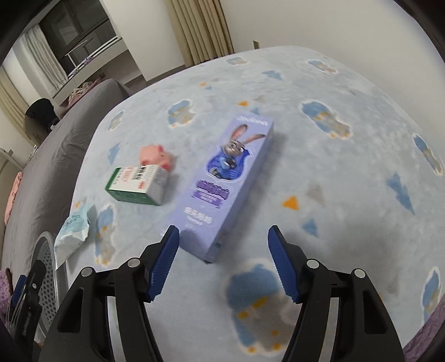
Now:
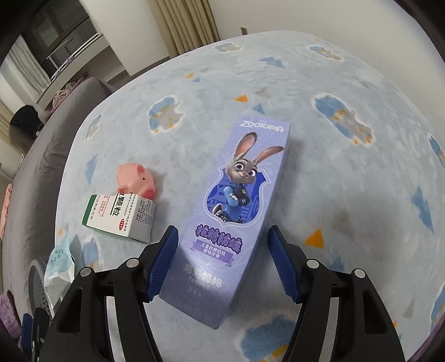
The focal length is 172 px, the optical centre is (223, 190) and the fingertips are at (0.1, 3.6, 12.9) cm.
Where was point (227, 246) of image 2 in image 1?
[218, 194]
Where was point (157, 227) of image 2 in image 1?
[168, 193]
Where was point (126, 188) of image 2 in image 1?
[148, 161]
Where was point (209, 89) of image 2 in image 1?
[218, 95]
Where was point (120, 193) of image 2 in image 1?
[142, 164]
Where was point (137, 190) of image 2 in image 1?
[156, 162]
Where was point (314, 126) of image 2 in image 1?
[298, 124]
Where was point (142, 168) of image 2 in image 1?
[162, 149]
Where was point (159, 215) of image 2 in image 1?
[171, 184]
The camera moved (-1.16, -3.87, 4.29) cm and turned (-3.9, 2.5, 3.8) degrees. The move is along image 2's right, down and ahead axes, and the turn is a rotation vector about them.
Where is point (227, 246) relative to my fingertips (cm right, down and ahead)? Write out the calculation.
Match in image 1: (218, 194)
Lens distortion: small
Without the rotation = (218, 194) rotated by (3.9, -2.5, -3.8) degrees = (210, 183)
Shift in y = 183 − 246 = -63 px
Pixels from centre = 183 − 190 = -7 px
Depth = (focal length × move down − pixels from centre × move ahead) / shift = (172 × (-3.87) − (-7) × 4.29) / (-63) = (-665.64 − (-30.03)) / (-63) = -635.61 / (-63) = 10.1 cm
Right of the camera ≈ 0.3 cm
Down from the camera ≈ 3.5 cm
Offset = (right, down, depth) − fingertips = (0.3, 3.5, 10.1) − (0.1, 3.6, 12.9) = (0.2, -0.1, -2.8) cm
Would closing now pinch that exact spot? maybe
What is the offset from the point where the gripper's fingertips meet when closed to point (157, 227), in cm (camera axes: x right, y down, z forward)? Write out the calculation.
Match in image 1: (168, 193)
Lens distortion: small
Without the rotation = (168, 193) rotated by (3.9, -2.5, -3.8) degrees = (160, 185)
Shift in y = 185 − 227 = -42 px
Pixels from centre = 185 − 190 = -5 px
Depth = (focal length × move down − pixels from centre × move ahead) / shift = (172 × (-3.87) − (-5) × 4.29) / (-42) = (-665.64 − (-21.45)) / (-42) = -644.19 / (-42) = 15.3 cm
Right of the camera ≈ -6.4 cm
Down from the camera ≈ 3.6 cm
Offset = (right, down, depth) − fingertips = (-6.4, 3.6, 15.3) − (0.1, 3.6, 12.9) = (-6.5, 0.0, 2.4) cm
Would closing now pinch that exact spot? no
